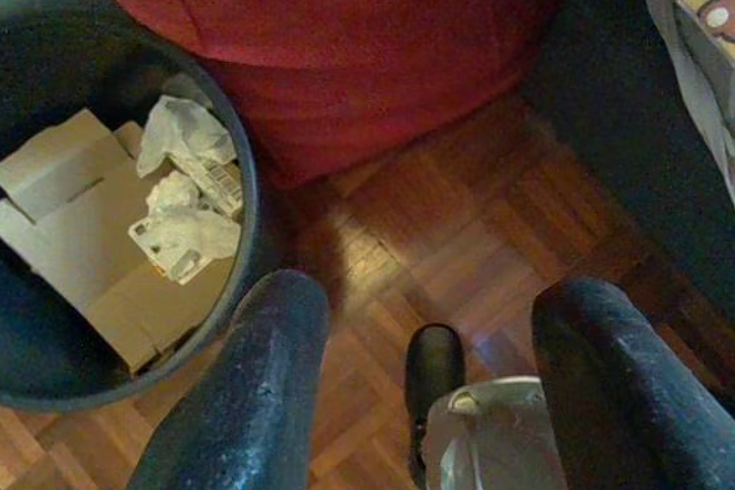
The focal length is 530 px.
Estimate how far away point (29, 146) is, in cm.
47.4
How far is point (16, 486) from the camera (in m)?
0.643
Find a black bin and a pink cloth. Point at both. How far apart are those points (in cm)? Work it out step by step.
Black bin: pixel (41, 67), depth ≈ 43.9 cm
Pink cloth: pixel (341, 59), depth ≈ 42.2 cm
Difference across the image ≈ 25.2 cm
Depth difference = 43.9 − 42.2 = 1.7 cm
Distance = √(difference across the image² + depth difference²) = √(25.2² + 1.7²) = 25.3 cm
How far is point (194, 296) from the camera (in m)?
0.525
